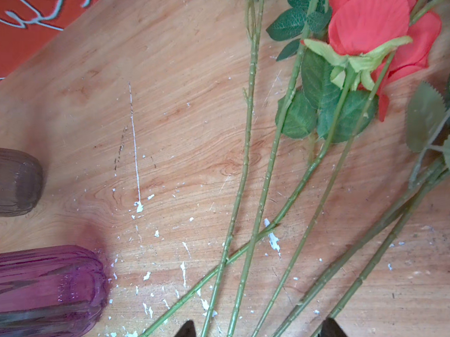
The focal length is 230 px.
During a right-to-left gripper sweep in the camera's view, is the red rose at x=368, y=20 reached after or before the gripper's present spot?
before
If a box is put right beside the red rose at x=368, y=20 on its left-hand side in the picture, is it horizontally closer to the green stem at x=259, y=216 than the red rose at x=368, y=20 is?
yes
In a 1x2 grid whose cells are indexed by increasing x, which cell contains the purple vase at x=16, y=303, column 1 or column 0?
column 0
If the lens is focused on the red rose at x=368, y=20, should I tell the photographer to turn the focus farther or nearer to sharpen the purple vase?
farther
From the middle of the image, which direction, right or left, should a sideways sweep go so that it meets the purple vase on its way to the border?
left
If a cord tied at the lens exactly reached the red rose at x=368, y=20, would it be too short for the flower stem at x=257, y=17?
yes
